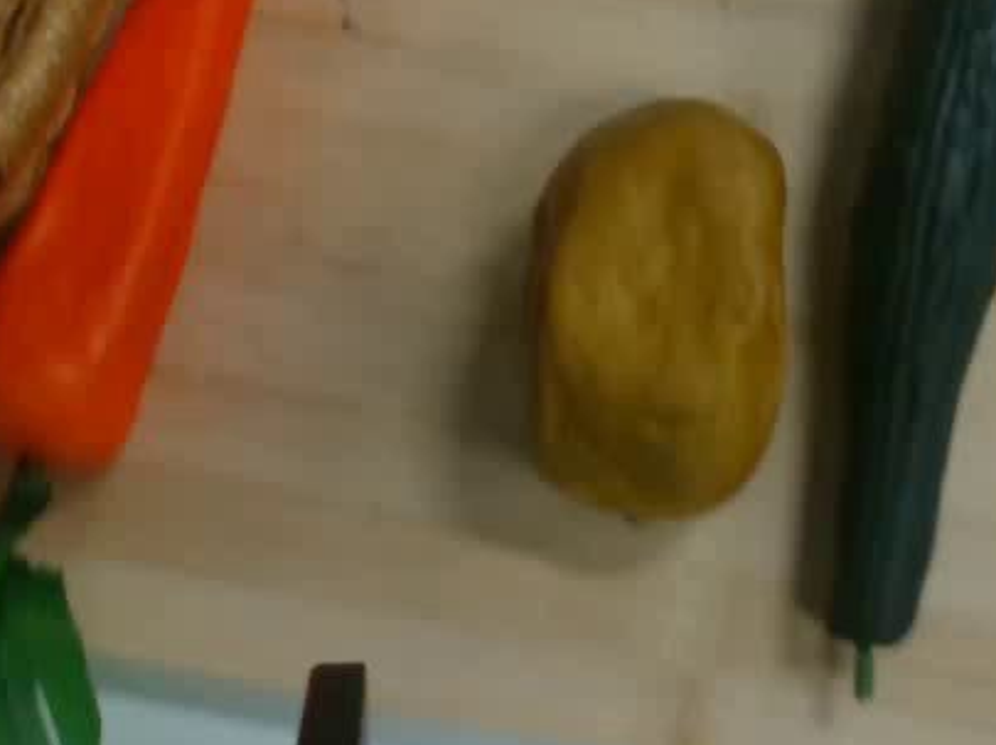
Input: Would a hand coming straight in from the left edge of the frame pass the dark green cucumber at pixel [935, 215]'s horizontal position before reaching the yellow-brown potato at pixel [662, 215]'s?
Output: No.
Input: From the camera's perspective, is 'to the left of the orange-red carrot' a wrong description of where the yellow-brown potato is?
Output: Yes.
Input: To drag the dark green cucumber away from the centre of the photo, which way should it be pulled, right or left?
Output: Right.
